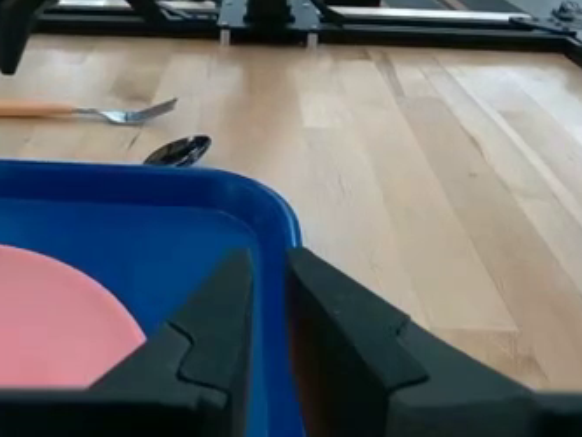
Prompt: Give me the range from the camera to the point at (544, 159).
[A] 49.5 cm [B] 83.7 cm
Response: [A]

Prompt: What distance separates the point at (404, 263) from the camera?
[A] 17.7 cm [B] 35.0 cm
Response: [B]

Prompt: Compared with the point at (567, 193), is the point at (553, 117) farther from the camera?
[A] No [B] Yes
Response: [B]

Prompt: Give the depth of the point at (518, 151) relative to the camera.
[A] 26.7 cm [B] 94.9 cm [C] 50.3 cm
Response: [C]

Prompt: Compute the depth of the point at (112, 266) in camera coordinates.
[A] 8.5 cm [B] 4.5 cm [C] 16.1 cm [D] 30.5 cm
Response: [D]

